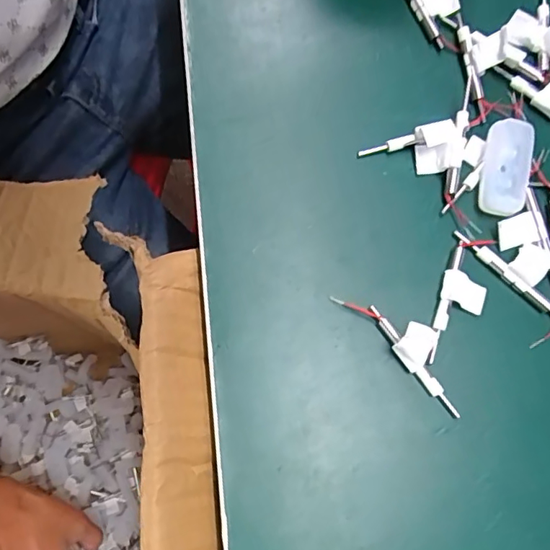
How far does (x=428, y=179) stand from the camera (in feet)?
0.824

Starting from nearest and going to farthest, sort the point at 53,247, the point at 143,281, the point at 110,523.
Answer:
the point at 143,281
the point at 53,247
the point at 110,523

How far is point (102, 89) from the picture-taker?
47.5 centimetres

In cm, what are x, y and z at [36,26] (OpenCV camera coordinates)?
(-18.5, -19.2, 39.9)

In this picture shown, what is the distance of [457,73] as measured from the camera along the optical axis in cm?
26.5

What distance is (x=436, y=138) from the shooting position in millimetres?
246

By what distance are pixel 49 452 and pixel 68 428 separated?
0.120ft

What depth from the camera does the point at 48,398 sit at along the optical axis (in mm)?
605

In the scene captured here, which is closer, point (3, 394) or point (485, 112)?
point (485, 112)

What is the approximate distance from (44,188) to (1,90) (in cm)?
9.8

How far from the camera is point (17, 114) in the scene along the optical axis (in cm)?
45.0

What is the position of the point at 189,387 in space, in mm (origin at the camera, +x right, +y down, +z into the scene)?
(-38, 50, 225)

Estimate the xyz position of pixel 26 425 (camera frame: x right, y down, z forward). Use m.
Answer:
(-0.295, 0.178, 0.582)

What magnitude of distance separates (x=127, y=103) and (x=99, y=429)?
1.187 ft

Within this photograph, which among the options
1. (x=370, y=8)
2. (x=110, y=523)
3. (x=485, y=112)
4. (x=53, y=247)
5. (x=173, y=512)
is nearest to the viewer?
(x=173, y=512)

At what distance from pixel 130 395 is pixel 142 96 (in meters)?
0.334

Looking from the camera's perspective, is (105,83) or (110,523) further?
(110,523)

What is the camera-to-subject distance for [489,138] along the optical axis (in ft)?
0.804

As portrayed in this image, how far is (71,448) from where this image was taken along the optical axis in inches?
23.03

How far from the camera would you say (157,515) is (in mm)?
198

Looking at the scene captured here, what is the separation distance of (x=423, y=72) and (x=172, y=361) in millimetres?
186

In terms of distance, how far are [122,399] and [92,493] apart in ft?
0.366

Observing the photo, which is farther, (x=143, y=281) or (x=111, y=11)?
(x=111, y=11)
